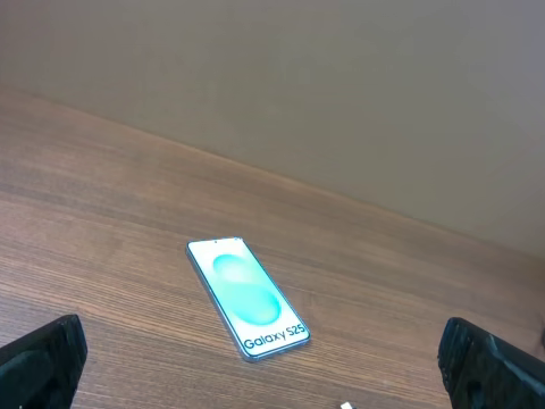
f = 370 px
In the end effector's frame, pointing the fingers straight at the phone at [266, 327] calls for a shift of 0.2 centimeters left and 16.9 centimeters down.
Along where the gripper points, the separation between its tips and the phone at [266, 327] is 17.5 centimeters.
